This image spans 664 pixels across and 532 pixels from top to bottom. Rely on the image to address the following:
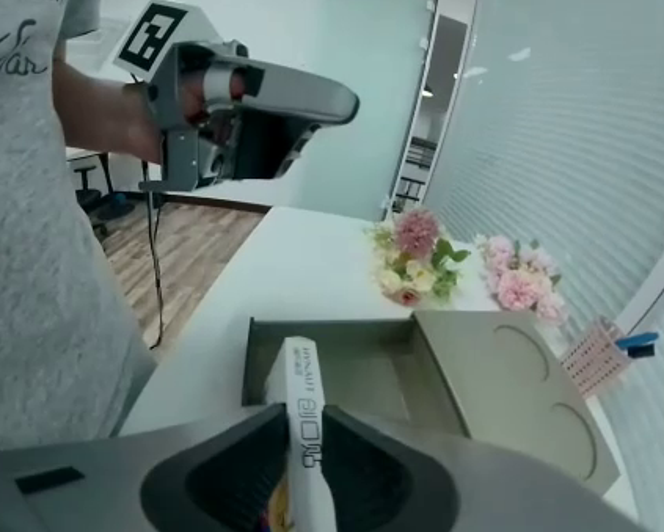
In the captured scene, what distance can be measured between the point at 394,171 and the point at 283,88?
213.8cm

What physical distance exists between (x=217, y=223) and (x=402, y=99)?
189.6cm

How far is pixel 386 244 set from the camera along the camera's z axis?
367 millimetres

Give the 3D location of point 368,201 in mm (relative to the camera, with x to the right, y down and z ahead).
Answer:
(343, -608, 2203)

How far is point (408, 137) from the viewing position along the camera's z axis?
186.0cm

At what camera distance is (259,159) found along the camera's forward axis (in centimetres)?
20.1

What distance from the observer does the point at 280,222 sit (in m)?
0.483

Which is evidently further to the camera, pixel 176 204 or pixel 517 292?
pixel 176 204

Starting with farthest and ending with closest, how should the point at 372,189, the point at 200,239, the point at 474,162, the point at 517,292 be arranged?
the point at 372,189 → the point at 200,239 → the point at 474,162 → the point at 517,292

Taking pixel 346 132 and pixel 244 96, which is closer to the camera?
pixel 244 96

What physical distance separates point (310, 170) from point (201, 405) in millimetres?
2130

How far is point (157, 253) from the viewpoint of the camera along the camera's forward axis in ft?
4.779

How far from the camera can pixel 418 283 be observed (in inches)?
12.47

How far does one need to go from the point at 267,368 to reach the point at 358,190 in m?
2.119

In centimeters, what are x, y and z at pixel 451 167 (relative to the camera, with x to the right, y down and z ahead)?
(54.3, -45.2, 99.3)

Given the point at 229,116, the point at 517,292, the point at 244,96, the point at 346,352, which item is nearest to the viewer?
the point at 244,96

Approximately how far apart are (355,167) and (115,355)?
84.57 inches

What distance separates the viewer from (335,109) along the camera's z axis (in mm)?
143

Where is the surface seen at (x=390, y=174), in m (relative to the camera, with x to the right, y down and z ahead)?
(0.527, -0.822, 2.063)

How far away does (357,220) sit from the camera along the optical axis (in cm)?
55.8

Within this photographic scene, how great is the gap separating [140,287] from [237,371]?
1.435 m

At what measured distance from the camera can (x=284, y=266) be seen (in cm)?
35.6

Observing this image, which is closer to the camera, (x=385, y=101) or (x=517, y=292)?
(x=517, y=292)
